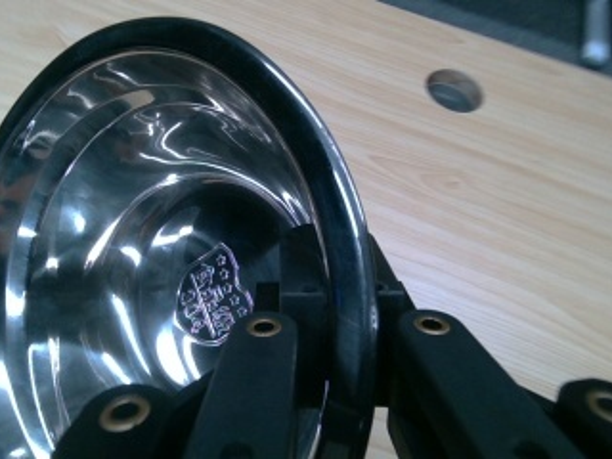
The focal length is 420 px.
pixel (479, 146) observed depth: 12.8 inches.
distance camera to pixel (150, 180): 5.4 inches.
camera-to-pixel (228, 69) distance: 3.3 inches.
depth at pixel (153, 113): 4.7 inches.
measured distance pixel (343, 278) to pixel (479, 146): 11.5 inches.
